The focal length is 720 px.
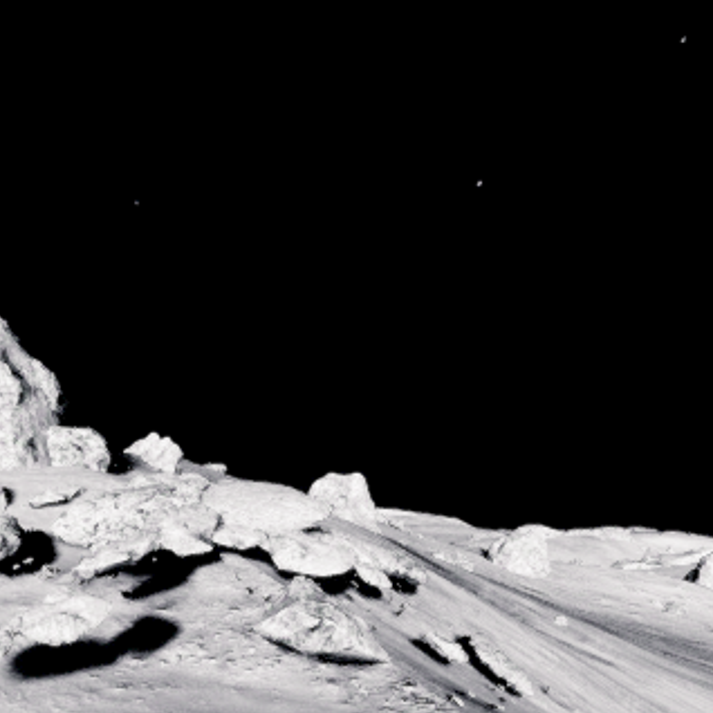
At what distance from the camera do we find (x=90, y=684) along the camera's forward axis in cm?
516

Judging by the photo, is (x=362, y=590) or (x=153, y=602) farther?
(x=362, y=590)

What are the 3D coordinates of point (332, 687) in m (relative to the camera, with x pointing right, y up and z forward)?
(-0.19, -2.71, 5.48)

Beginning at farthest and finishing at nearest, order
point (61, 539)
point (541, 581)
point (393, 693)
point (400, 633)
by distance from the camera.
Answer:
point (541, 581) > point (400, 633) > point (61, 539) > point (393, 693)

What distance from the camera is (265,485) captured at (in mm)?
8943

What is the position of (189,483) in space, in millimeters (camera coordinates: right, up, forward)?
(-2064, -1665, 8817)

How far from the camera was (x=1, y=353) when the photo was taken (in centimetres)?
1167

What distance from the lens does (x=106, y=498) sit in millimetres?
8222

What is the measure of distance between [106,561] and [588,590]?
1461 inches

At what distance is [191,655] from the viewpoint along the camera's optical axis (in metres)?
5.89

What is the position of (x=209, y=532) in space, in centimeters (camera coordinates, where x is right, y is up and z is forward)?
(-154, -193, 740)

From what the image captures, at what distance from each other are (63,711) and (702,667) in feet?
79.0

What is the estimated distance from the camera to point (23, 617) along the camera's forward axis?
415 cm

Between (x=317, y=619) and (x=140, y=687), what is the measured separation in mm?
2125

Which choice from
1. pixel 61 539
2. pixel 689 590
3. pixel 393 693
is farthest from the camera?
pixel 689 590

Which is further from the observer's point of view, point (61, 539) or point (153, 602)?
point (61, 539)

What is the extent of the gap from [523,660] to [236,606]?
19.0ft

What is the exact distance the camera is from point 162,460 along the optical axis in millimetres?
11633

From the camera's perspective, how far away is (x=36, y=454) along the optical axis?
11.3 meters

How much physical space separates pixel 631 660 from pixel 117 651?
49.2 ft

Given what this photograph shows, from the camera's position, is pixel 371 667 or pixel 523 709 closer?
pixel 371 667

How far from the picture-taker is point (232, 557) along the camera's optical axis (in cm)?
779

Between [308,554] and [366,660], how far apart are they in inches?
122
